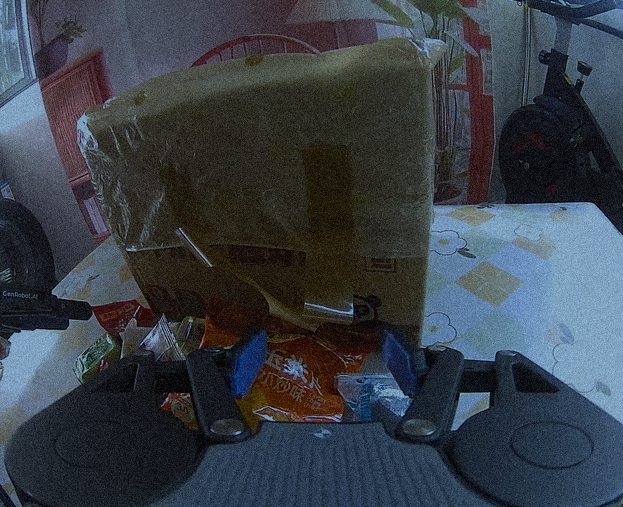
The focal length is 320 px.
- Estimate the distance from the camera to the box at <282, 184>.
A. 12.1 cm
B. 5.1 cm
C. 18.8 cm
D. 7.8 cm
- C
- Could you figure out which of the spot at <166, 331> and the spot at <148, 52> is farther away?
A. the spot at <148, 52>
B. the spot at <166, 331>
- A
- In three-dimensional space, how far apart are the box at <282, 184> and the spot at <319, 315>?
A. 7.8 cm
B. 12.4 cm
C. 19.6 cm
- A
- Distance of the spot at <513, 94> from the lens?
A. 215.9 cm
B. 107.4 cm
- B
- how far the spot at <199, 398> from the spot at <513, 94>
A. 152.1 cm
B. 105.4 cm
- A
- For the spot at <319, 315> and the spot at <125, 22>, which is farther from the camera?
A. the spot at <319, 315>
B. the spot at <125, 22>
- B
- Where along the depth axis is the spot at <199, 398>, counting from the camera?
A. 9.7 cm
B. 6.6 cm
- B
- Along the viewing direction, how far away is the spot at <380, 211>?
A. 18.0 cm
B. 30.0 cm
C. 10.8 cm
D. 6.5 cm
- A
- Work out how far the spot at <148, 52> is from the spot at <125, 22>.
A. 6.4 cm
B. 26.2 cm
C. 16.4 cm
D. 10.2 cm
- D
